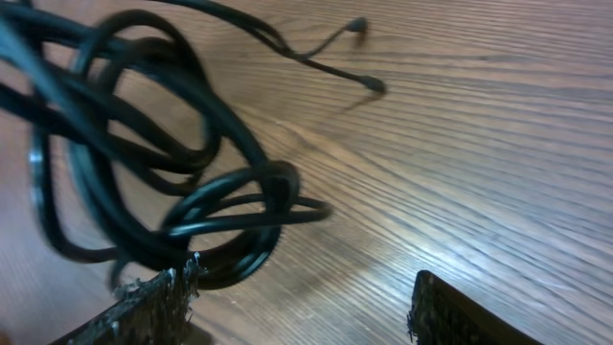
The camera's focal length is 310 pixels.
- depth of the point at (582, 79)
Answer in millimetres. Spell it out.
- two hundred nineteen millimetres
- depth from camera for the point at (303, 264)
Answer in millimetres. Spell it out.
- two hundred forty-eight millimetres
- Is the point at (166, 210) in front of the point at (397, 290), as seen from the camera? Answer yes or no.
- no
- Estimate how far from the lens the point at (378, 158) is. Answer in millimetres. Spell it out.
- two hundred fifty-six millimetres
